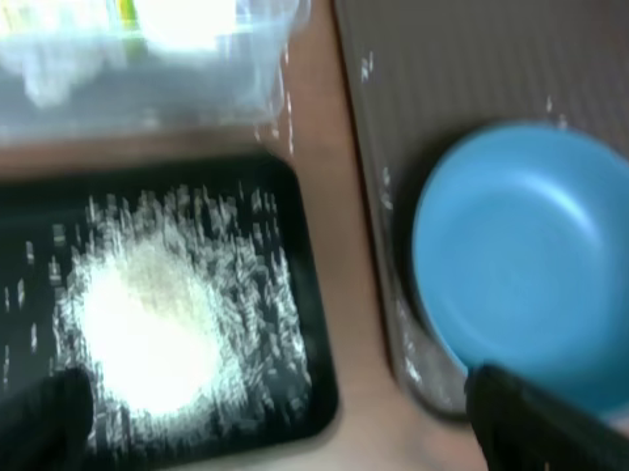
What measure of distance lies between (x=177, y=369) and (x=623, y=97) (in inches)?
17.73

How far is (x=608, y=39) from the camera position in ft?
1.400

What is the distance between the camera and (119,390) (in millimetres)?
260

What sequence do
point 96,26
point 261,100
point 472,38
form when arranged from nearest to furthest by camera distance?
point 96,26 → point 261,100 → point 472,38

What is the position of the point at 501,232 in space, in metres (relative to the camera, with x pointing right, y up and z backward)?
(0.145, 0.002, -0.345)

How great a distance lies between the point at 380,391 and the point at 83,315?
20.7 cm

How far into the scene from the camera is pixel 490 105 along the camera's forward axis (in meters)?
0.379

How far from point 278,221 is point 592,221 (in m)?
0.251

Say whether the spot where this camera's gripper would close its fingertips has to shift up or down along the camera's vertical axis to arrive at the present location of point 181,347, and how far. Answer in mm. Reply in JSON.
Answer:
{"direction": "down", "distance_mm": 40}

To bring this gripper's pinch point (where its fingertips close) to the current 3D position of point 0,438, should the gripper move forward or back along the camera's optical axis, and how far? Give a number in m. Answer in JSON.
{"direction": "back", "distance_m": 0.031}

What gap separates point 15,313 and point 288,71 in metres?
0.269

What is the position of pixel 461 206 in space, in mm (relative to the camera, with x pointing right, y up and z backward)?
(113, 23, -340)

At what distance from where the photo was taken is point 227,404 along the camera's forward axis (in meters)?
0.273

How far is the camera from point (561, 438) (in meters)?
0.069

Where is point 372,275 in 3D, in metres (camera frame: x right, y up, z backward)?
(0.042, -0.030, -0.319)

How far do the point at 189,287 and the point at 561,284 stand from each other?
28.3cm

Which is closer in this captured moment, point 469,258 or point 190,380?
point 190,380

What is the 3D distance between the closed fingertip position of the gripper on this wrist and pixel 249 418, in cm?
20.1

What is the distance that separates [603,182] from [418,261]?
18.1 cm

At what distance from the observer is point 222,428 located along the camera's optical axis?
0.269m

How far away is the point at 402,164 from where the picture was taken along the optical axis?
347 mm

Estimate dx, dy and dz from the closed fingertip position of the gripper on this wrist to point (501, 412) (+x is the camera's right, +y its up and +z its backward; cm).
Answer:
(4.5, 0.0, 0.9)

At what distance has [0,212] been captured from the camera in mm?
264

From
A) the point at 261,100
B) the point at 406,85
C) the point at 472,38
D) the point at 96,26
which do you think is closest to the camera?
the point at 96,26

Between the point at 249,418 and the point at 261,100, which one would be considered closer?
the point at 249,418

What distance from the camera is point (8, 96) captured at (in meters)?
0.269
